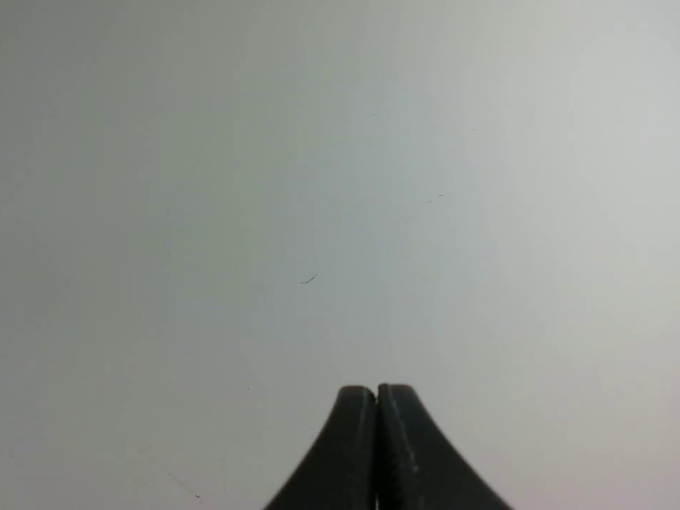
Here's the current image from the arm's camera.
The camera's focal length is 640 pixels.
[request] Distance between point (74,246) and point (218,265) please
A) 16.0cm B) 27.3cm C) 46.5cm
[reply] A) 16.0cm
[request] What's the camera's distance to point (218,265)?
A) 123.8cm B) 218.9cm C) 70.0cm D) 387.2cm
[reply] C) 70.0cm
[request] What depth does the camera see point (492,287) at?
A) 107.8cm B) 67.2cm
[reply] B) 67.2cm
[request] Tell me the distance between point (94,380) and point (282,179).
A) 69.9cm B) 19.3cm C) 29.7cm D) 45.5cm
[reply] C) 29.7cm
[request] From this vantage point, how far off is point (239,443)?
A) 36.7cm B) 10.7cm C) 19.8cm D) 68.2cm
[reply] D) 68.2cm
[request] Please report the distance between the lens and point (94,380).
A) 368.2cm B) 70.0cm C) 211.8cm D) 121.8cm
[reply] B) 70.0cm
